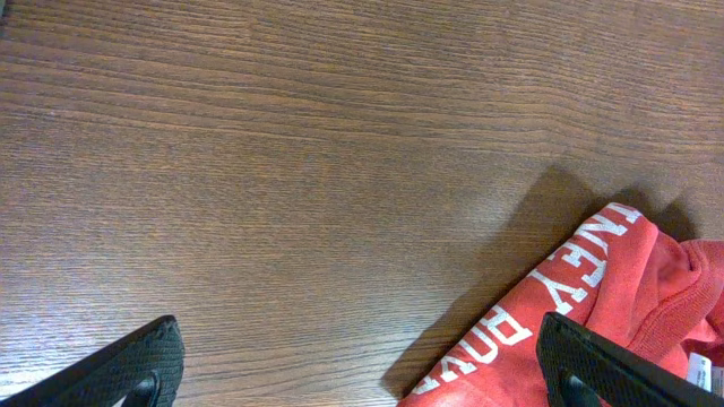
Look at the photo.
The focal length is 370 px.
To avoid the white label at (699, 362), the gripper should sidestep left.
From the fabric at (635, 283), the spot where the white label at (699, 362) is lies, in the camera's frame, 59 mm right, 58 mm down and 21 mm forward.
